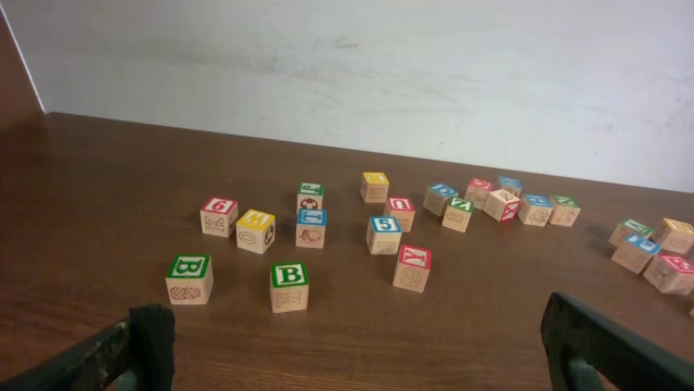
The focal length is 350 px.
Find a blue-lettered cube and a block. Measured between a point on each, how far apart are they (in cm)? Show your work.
Blue-lettered cube: pixel (311, 218), depth ≈ 37.1 cm
Block: pixel (189, 277), depth ≈ 28.2 cm
Gap across the image ≈ 9.9 cm
Depth gap = 37.1 − 28.2 = 8.9 cm
Total distance = √(gap across the image² + depth gap²) = √(9.9² + 8.9²) = 13.3 cm
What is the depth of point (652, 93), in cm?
54.8
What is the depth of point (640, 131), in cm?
57.8
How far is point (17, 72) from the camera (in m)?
0.57
